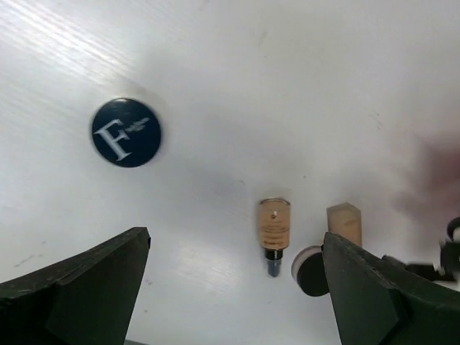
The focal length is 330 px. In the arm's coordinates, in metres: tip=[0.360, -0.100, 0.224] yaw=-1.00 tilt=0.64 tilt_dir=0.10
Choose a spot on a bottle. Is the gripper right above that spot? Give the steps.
Bottle: at (273, 210)
Where the gripper would land: (176, 156)
Error right in the image ≈ 0.099 m
Error up in the image ≈ -0.059 m
Image right, in the arm's axes = (cos(yaw), sin(yaw)) = (cos(-1.00), sin(-1.00)) = (0.540, -0.841)
Image up, in the arm's axes = (-sin(yaw), cos(yaw)) = (0.841, 0.540)
Move = error right × image right + error up × image up = 0.099 × (0.540, -0.841) + (-0.059) × (0.841, 0.540) = (0.004, -0.115) m
Goal = tip + move = (0.360, -0.100) + (0.004, -0.115) = (0.364, -0.215) m
Length of the move = √(0.004² + (-0.115)²) = 0.115 m
Lined up (within 0.02 m)? 0.115 ≥ 0.02, so no
